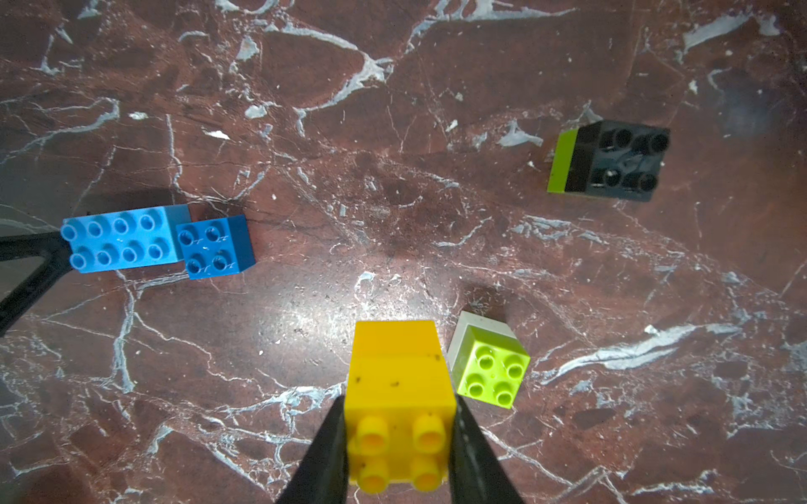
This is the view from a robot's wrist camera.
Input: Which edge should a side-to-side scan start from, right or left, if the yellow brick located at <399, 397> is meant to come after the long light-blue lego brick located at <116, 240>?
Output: left
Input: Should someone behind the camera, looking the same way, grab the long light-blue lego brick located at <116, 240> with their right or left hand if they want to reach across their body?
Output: right
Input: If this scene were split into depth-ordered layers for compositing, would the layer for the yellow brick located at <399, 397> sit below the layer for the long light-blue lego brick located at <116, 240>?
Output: no
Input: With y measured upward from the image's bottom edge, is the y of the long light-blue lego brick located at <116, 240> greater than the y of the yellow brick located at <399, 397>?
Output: yes
